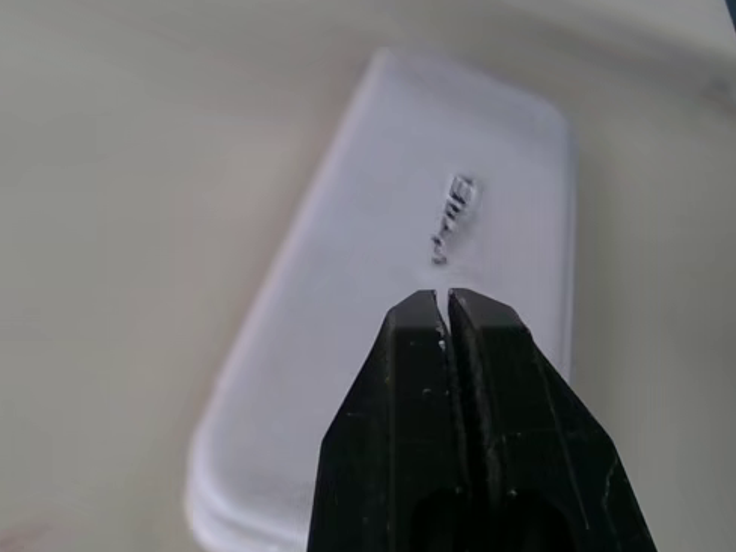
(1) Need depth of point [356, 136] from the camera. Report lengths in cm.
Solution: 22.6
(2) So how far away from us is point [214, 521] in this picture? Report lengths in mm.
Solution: 146
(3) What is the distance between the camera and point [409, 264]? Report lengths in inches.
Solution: 7.6
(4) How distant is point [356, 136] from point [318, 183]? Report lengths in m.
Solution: 0.031
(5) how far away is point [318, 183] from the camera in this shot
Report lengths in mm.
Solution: 206
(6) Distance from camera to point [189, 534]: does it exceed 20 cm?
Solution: No
